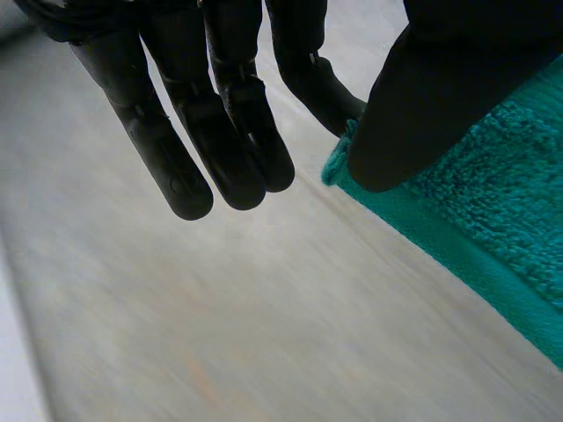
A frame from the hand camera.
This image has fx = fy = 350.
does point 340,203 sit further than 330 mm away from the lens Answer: yes
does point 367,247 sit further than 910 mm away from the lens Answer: no
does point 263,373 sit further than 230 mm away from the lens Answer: yes
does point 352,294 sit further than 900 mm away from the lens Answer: no
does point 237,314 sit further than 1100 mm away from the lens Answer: no
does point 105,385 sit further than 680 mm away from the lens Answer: no
